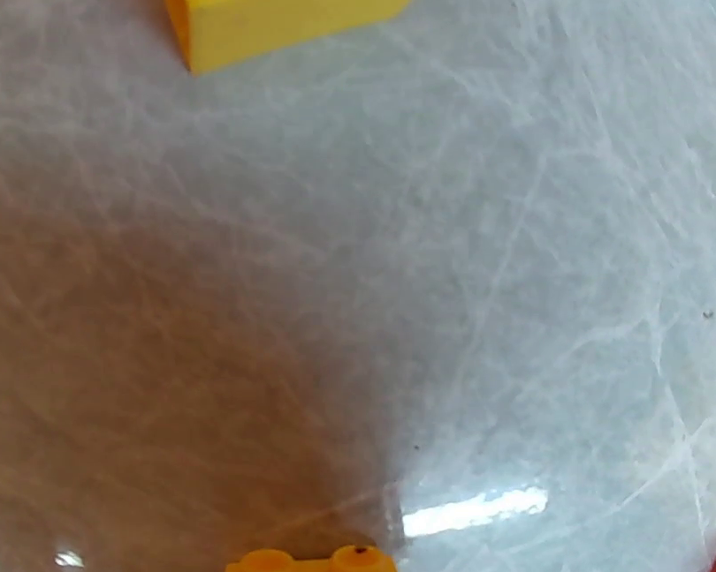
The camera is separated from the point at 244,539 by 10.1 cm.
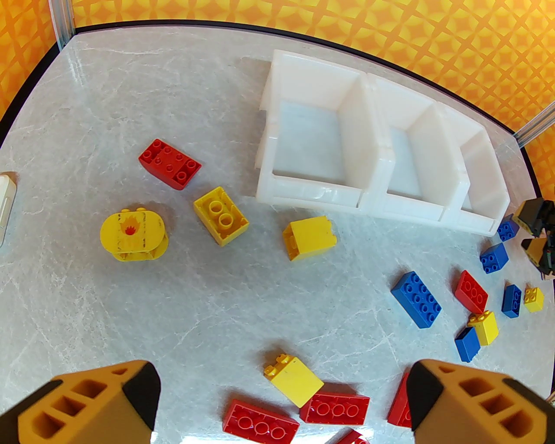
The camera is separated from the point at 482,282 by 35.1 cm.
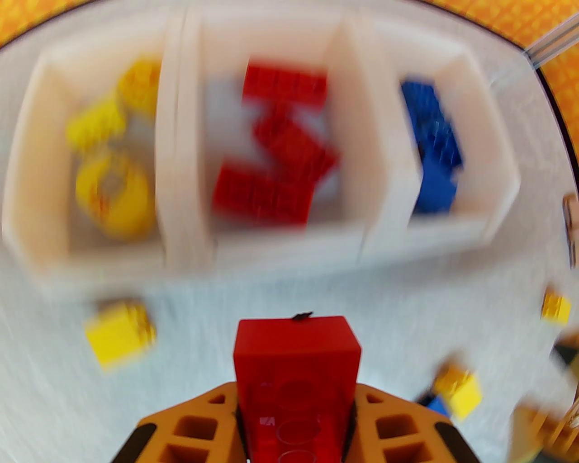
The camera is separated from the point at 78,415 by 17.6 cm.
